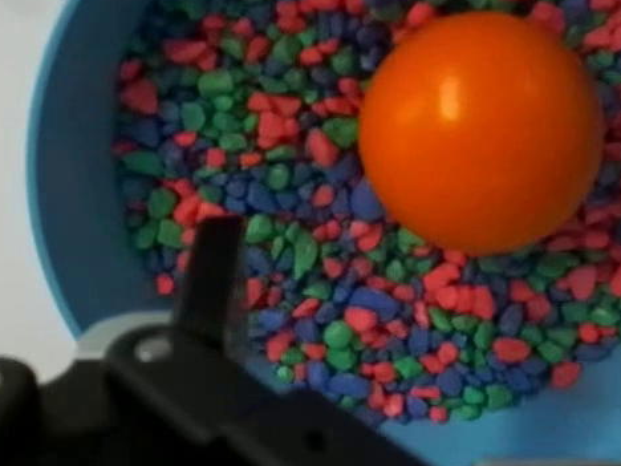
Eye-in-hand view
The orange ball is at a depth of nineteen centimetres.
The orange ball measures five centimetres across.
